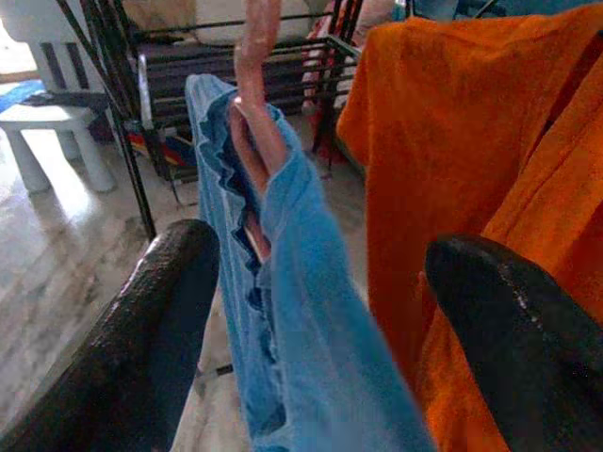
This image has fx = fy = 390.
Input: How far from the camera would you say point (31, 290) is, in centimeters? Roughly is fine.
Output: The depth is 100 cm.
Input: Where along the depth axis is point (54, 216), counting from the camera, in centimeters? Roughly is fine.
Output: Around 123 cm.
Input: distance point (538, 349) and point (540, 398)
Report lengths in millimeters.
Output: They're about 8 mm apart.
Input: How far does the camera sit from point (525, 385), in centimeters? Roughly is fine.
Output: Looks like 7 cm.
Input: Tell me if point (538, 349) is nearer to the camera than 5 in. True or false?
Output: true
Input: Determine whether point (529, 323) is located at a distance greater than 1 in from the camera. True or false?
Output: true
